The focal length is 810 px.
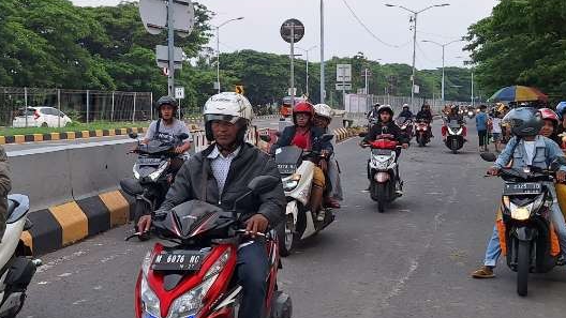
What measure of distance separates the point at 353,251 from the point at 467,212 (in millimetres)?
3573

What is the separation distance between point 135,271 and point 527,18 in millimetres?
11606

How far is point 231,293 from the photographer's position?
11.9 ft

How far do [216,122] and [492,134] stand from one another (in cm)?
2299

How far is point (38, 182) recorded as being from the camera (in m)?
8.59

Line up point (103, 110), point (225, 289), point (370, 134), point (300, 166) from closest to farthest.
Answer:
point (225, 289)
point (300, 166)
point (370, 134)
point (103, 110)

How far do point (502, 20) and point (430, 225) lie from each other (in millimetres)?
8422

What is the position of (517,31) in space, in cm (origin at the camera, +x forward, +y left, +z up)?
(1786, -503, 277)

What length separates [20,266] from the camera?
5.15 meters

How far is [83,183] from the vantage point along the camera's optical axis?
972cm

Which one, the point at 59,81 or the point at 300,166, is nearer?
the point at 300,166

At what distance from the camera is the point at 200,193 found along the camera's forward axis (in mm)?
4201

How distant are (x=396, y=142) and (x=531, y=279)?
4.47m

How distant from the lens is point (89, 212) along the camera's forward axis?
9219 millimetres

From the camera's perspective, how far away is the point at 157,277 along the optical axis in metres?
3.46

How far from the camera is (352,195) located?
43.9ft

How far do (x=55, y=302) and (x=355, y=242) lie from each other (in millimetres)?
3925

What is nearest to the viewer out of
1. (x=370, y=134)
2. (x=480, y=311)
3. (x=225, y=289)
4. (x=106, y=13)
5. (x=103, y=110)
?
(x=225, y=289)

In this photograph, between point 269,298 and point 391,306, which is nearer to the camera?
point 269,298

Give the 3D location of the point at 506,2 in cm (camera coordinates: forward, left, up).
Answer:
(1693, -457, 323)

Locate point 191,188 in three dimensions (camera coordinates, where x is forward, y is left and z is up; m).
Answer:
(4.24, 0.48, -0.16)

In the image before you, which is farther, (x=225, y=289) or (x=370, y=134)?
(x=370, y=134)

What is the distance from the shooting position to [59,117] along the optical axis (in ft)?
119
